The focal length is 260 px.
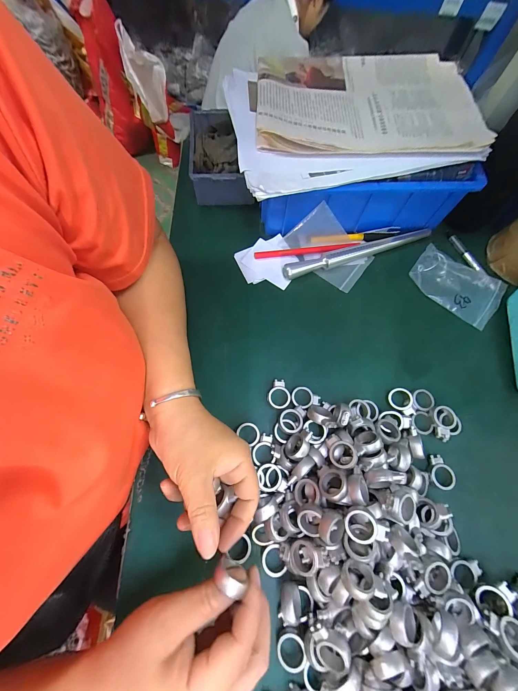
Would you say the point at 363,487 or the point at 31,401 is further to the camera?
the point at 363,487

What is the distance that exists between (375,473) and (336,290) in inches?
9.16

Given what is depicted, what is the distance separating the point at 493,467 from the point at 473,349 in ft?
0.468

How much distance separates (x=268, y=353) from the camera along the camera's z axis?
337mm

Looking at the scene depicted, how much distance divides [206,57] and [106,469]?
8.854 ft

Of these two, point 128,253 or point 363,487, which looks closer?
point 128,253

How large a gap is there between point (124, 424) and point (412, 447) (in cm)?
28.8

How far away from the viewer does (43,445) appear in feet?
0.505

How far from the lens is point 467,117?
0.333 m

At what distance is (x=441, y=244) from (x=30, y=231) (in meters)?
0.482

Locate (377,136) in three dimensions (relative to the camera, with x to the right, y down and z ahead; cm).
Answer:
(14.7, -25.8, 32.5)

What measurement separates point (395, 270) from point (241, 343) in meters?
0.249

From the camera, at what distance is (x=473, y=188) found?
0.332 metres

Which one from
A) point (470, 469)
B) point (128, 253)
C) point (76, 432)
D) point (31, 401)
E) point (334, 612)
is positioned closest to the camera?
point (31, 401)

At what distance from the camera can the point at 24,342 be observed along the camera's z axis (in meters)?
0.131

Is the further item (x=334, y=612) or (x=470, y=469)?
(x=470, y=469)

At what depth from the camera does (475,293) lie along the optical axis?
36.0 cm

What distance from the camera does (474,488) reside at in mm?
290

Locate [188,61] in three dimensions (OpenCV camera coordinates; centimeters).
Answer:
(-51.9, -210.1, 195.2)

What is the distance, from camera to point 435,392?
324 millimetres

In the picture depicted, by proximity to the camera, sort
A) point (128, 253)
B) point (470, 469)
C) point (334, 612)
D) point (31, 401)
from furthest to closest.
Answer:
point (470, 469)
point (334, 612)
point (128, 253)
point (31, 401)

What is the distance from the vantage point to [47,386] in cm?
14.8

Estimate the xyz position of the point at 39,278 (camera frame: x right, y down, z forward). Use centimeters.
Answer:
(-10.6, -3.2, 12.7)
